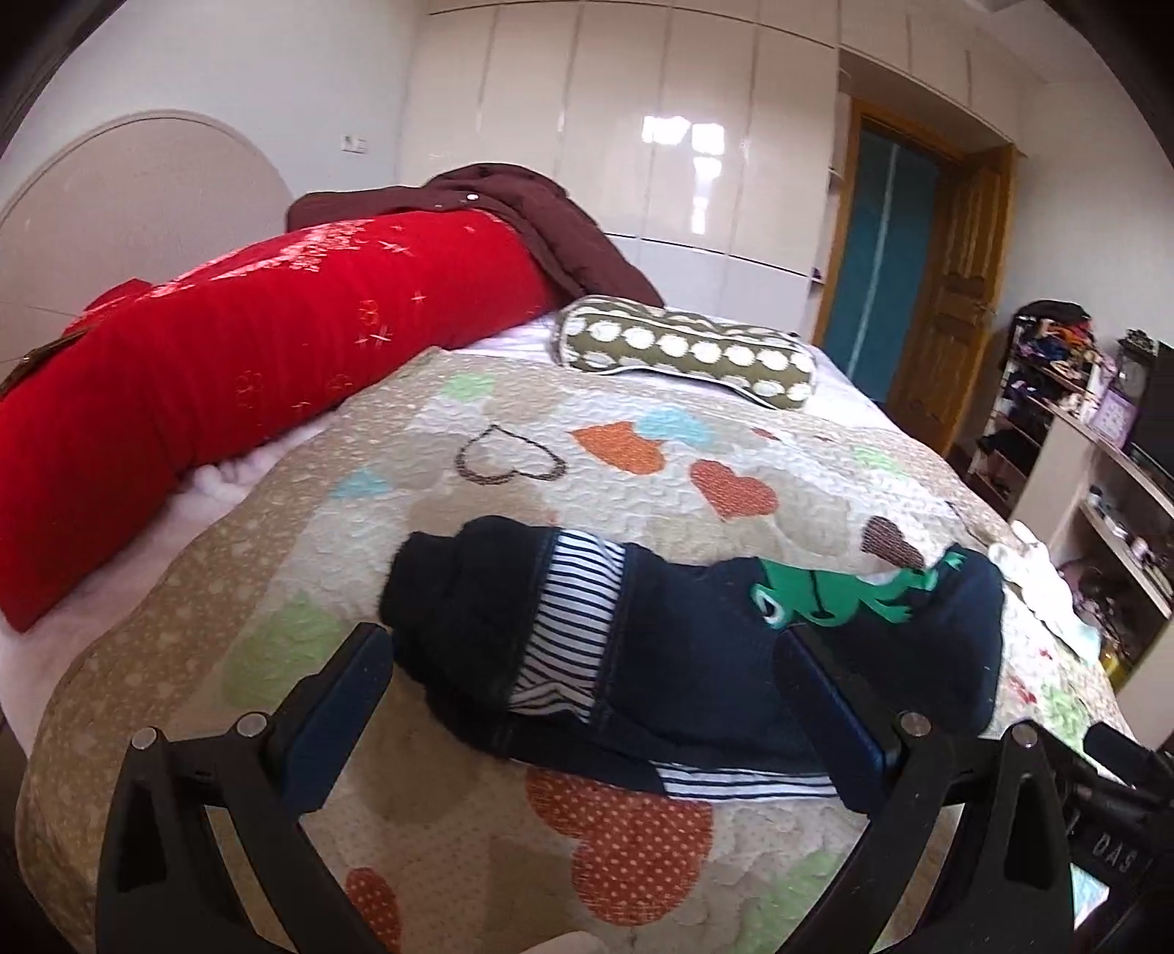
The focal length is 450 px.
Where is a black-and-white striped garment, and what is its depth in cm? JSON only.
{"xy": [580, 588], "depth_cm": 23.3}
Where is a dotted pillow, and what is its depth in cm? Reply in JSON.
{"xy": [601, 332], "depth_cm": 62.6}
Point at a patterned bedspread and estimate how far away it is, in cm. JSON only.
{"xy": [454, 849], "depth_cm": 13.5}
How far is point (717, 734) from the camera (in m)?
0.182
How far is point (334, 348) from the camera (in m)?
0.403
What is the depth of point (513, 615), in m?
0.213
